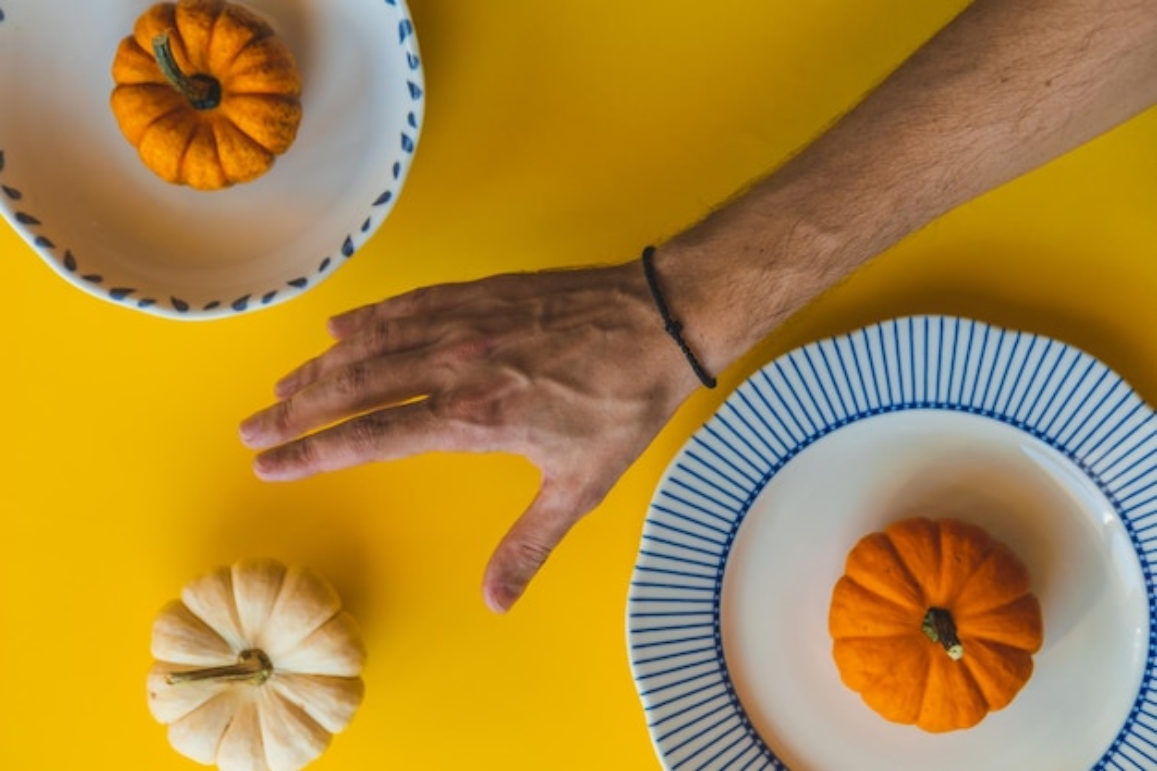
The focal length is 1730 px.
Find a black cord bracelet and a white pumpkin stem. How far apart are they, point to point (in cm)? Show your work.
Black cord bracelet: at (673, 322), depth ≈ 67.1 cm
White pumpkin stem: at (233, 672), depth ≈ 69.8 cm
Difference in the image plane ≈ 22.5 cm
Depth difference = 69.8 − 67.1 = 2.7 cm
Straight-line distance = √(difference in the image plane² + depth difference²) = √(22.5² + 2.7²) = 22.7 cm
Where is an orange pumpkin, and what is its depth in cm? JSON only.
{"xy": [934, 624], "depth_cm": 66.8}
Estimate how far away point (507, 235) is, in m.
0.729
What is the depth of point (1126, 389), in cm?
68.5
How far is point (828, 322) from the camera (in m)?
0.718
